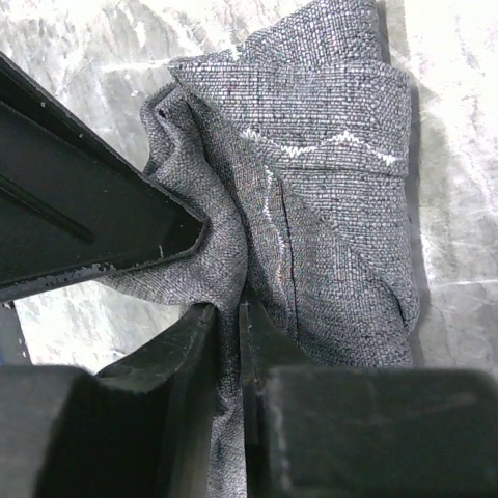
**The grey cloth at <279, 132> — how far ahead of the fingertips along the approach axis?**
0.014 m

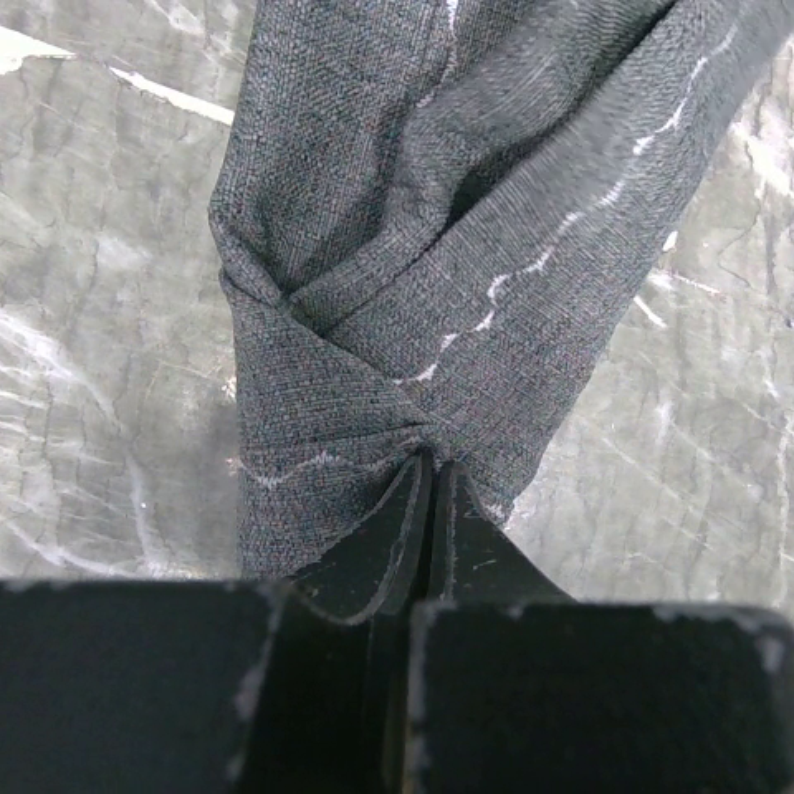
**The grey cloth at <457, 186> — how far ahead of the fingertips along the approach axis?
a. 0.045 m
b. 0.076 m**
a

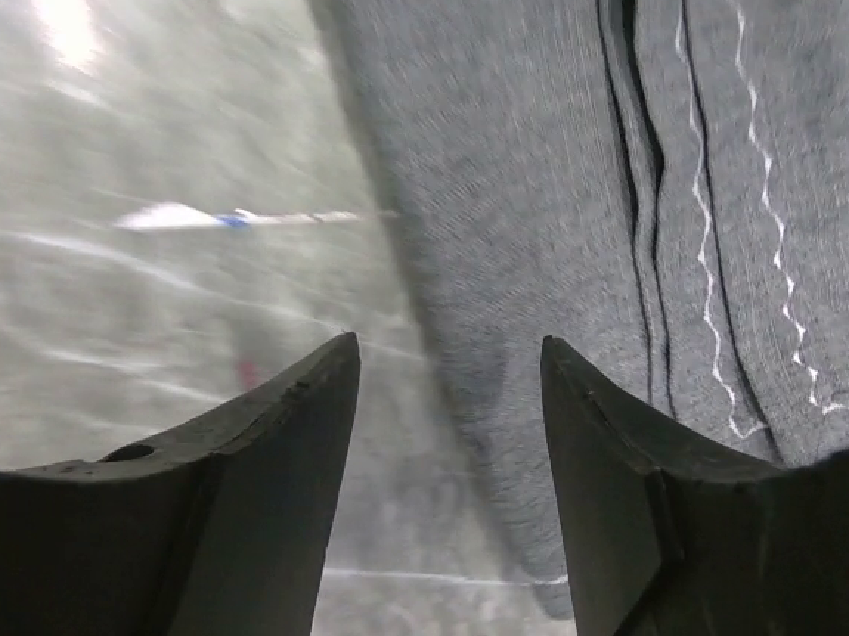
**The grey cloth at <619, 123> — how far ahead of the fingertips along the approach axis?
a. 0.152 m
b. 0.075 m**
b

